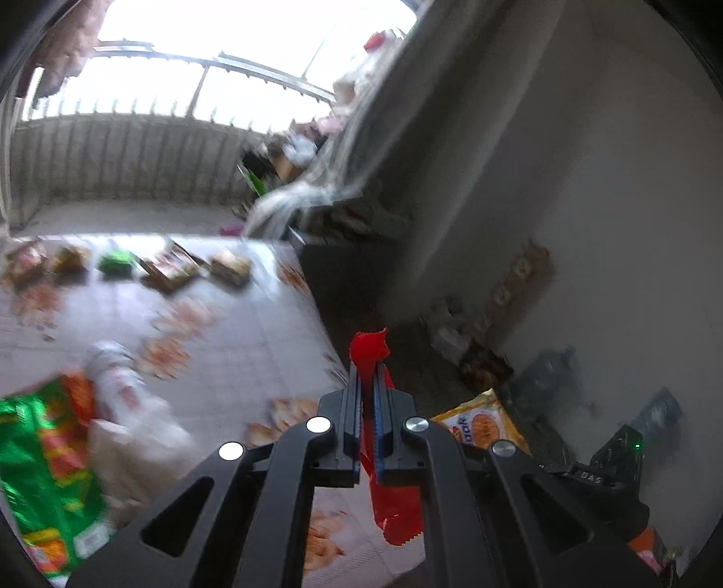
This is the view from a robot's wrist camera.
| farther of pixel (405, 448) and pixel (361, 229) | Pixel (361, 229). |
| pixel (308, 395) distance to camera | 346 mm. |
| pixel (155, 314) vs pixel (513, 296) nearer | Pixel (155, 314). |
